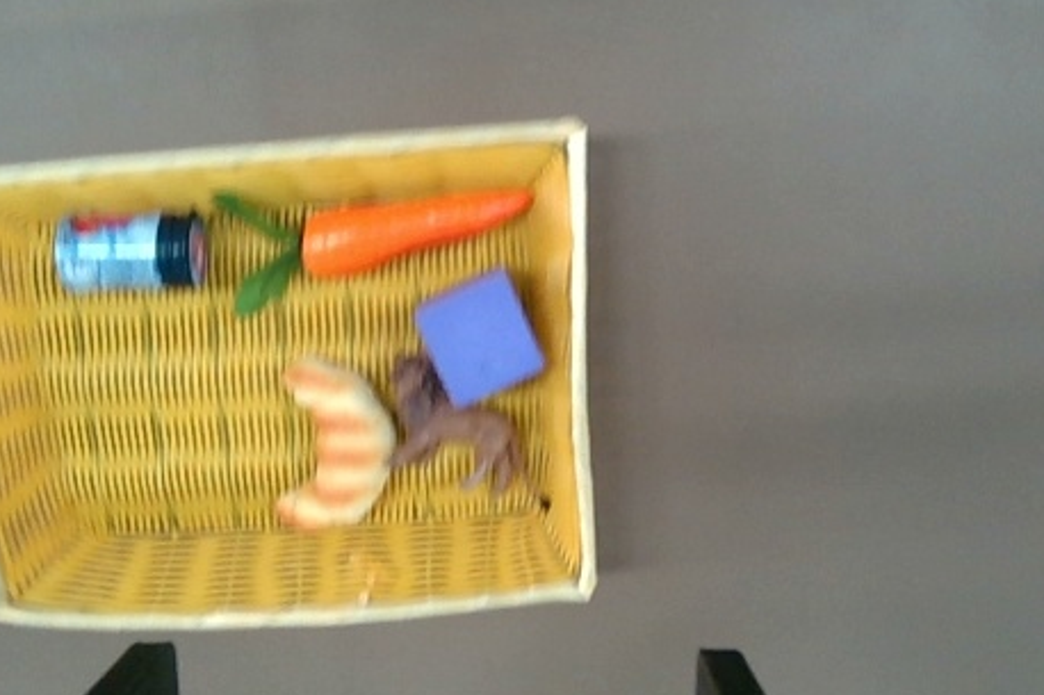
The purple block at (477, 331) is roughly 0.061 metres across.
The distance from the camera to the purple block at (477, 331) comes out to 0.520 metres.
